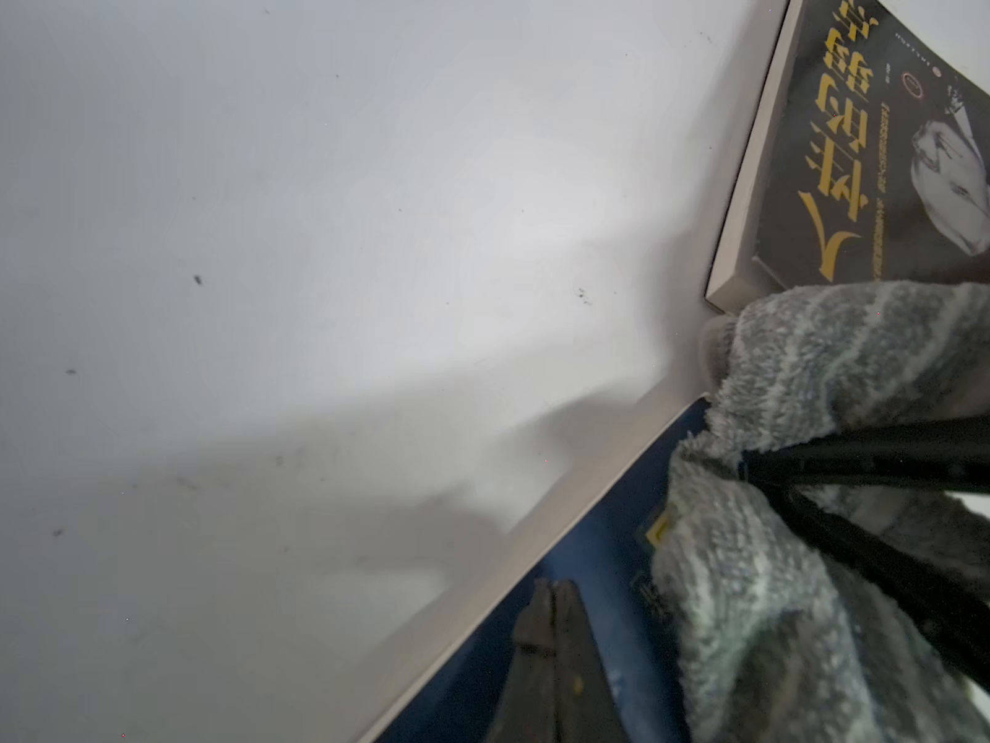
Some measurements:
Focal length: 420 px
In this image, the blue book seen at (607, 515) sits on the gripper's right.
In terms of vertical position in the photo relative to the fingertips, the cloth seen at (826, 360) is further up.
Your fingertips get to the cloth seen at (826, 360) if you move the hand 6.4 cm right, 4.5 cm up and 2.5 cm forward.
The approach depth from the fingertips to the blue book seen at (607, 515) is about 2.1 cm.
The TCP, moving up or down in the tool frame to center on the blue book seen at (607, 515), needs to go 0.3 cm up.
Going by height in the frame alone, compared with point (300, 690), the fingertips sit higher.
